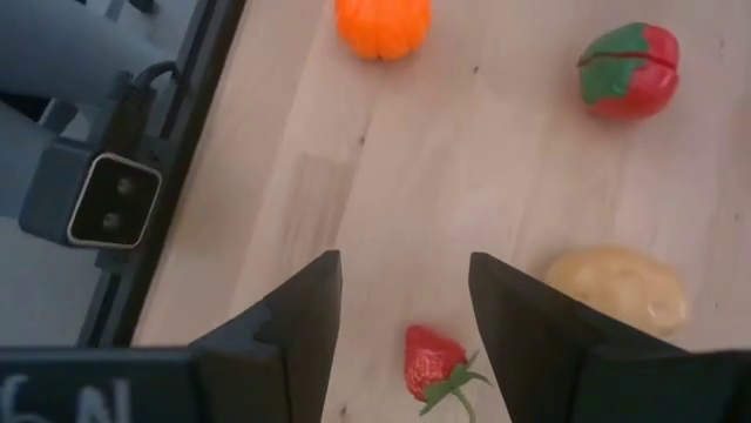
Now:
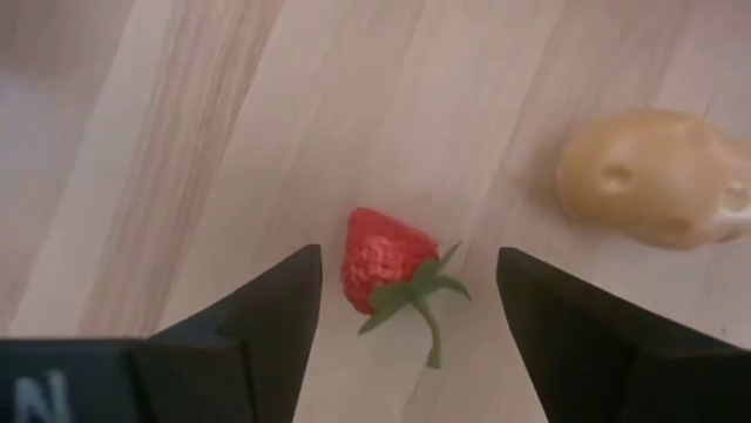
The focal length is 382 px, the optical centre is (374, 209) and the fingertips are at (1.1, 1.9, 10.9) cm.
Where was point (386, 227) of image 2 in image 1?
[430, 341]
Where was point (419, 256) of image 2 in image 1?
[453, 361]
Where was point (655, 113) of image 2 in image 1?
[606, 248]
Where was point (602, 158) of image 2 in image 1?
[572, 284]
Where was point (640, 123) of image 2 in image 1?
[595, 258]
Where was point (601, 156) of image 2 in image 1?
[571, 283]
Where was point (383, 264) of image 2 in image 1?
[430, 369]
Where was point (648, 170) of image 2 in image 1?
[602, 293]
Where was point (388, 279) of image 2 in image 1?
[434, 378]
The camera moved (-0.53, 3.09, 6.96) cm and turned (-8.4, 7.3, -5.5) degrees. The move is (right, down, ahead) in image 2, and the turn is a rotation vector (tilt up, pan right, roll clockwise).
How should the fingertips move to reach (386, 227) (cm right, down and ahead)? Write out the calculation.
Match in image 1: (430, 341)
Lens distortion: small
Without the rotation = (430, 341) rotated by (8.4, -7.3, 5.5) degrees = (370, 282)
Shift in y = 282 - 227 = 55 px
Pixels from centre = 282 - 209 = 73 px
Depth = (focal length × move down - pixels from centre × move ahead) / shift = (382 × 3.09 - 73 × 6.96) / 55 = (1180.38 - 508.08) / 55 = 672.3 / 55 = 12.2 cm
Right of the camera = (x - centre x) × depth / focal length = (386 - 374) × 12.2 / 382 = 0.4 cm
Down from the camera = (y - centre y) × depth / focal length = (227 - 209) × 12.2 / 382 = 0.6 cm
From the fingertips = (right, down, depth) - fingertips = (0.4, 0.6, 12.2) - (1.1, 1.9, 10.9) = (-0.7, -1.3, 1.3) cm
Between the fingers? no
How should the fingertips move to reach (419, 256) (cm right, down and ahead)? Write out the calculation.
Match in image 1: (453, 361)
Lens distortion: small
Without the rotation = (453, 361) rotated by (8.4, -7.3, 5.5) degrees = (389, 302)
Shift in y = 302 - 256 = 46 px
Pixels from centre = 302 - 209 = 93 px
Depth = (focal length × move down - pixels from centre × move ahead) / shift = (382 × 3.09 - 93 × 6.96) / 46 = (1180.38 - 647.28) / 46 = 533.1 / 46 = 11.6 cm
Right of the camera = (x - centre x) × depth / focal length = (419 - 374) × 11.6 / 382 = 1.4 cm
Down from the camera = (y - centre y) × depth / focal length = (256 - 209) × 11.6 / 382 = 1.4 cm
From the fingertips = (right, down, depth) - fingertips = (1.4, 1.4, 11.6) - (1.1, 1.9, 10.9) = (0.3, -0.5, 0.7) cm
Between the fingers? maybe
